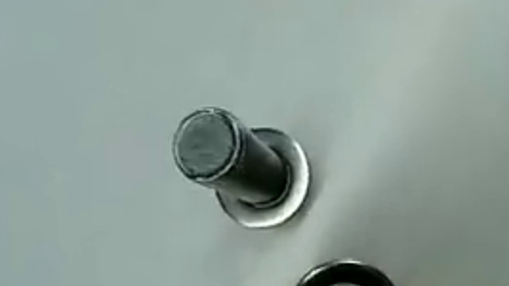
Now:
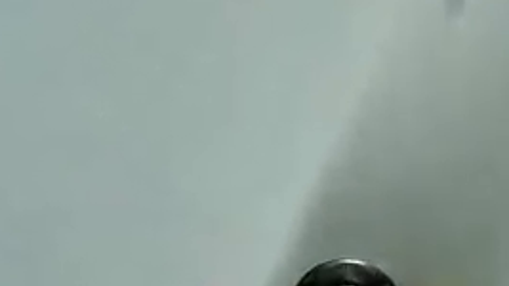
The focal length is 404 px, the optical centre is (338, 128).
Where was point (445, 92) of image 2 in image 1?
[379, 9]
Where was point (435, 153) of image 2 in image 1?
[363, 56]
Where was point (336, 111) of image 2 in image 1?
[282, 16]
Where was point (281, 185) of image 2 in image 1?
[225, 72]
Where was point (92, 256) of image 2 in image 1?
[62, 129]
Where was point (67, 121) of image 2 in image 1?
[68, 21]
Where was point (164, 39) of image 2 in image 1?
out of view
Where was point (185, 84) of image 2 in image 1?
out of view
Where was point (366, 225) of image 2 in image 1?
[291, 111]
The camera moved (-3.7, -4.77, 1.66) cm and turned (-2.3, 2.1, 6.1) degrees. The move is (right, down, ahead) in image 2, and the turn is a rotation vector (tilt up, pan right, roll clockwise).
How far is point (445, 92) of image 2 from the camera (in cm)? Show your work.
Match in image 1: (379, 9)
Lens distortion: small
With the camera's turn undone = (379, 9) rotated by (2.3, -2.1, -6.1) degrees = (351, -11)
Shift in y = -11 - 92 = -103 px
Pixels from centre = -11 - 128 = -139 px
Depth = (focal length * move down - pixels from centre * move ahead) / shift = (404 * (-4.77) - (-139) * 1.66) / (-103) = (-1927.08 - (-230.74)) / (-103) = -1696.34 / (-103) = 16.5 cm
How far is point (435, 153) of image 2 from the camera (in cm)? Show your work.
Match in image 1: (363, 56)
Lens distortion: small
With the camera's turn undone = (363, 56) rotated by (2.3, -2.1, -6.1) degrees = (340, 38)
Shift in y = 38 - 153 = -115 px
Pixels from centre = 38 - 128 = -90 px
Depth = (focal length * move down - pixels from centre * move ahead) / shift = (404 * (-4.77) - (-90) * 1.66) / (-115) = (-1927.08 - (-149.4)) / (-115) = -1777.68 / (-115) = 15.5 cm
